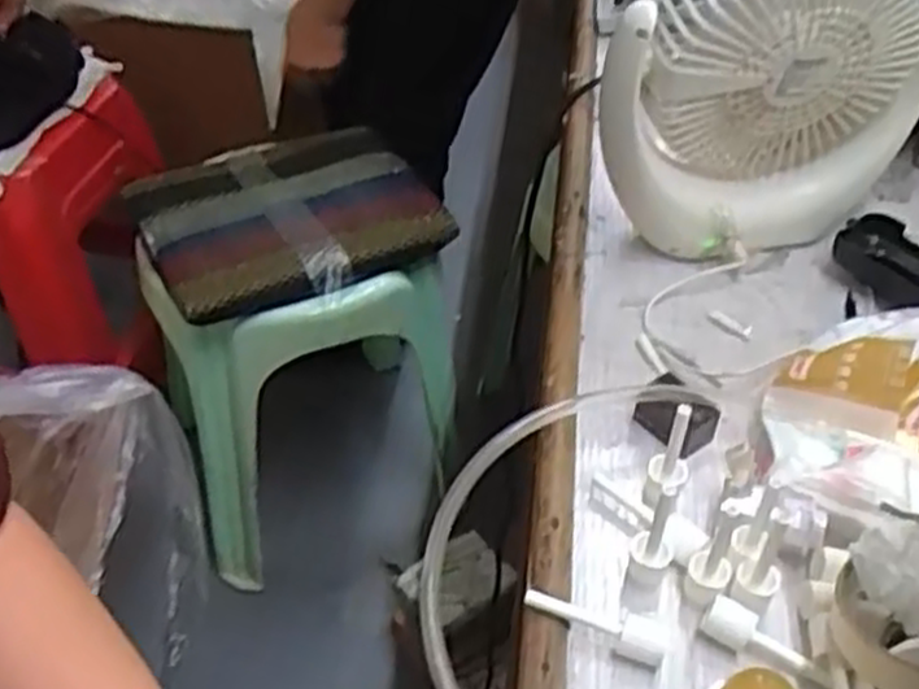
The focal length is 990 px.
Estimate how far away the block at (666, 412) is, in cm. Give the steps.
Edge pixels: (650, 384), (715, 434)
Physical span ≈ 4.3 cm
Apparent span = sqrt((715 - 650)^2 + (434 - 384)^2) = 82 px
Distance from the camera = focal length * physical span / apparent span = 990 * 4.3 / 82 = 51.9 cm
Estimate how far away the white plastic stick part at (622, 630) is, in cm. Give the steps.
Edge pixels: (523, 600), (667, 649)
Physical span ≈ 6.7 cm
Apparent span = sqrt((667 - 523)^2 + (649 - 600)^2) = 152 px
Distance from the camera = focal length * physical span / apparent span = 990 * 6.7 / 152 = 43.6 cm
